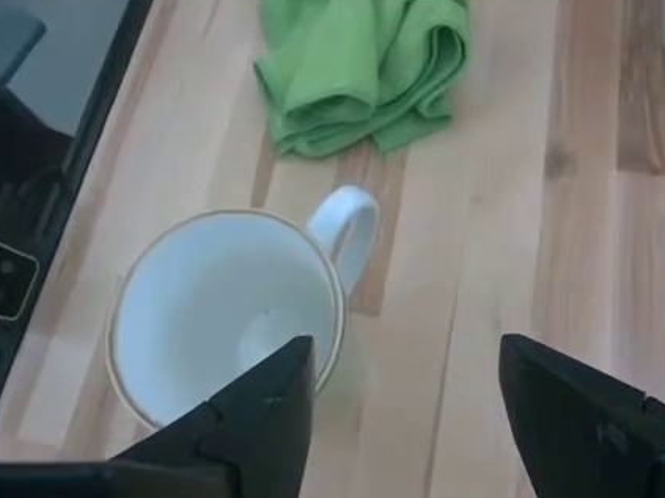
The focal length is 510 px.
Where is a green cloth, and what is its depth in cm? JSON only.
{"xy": [362, 65], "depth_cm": 31.8}
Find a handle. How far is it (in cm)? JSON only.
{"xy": [348, 209], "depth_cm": 22.1}
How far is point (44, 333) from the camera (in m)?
0.335
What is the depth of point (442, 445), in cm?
28.3
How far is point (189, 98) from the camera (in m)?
0.382
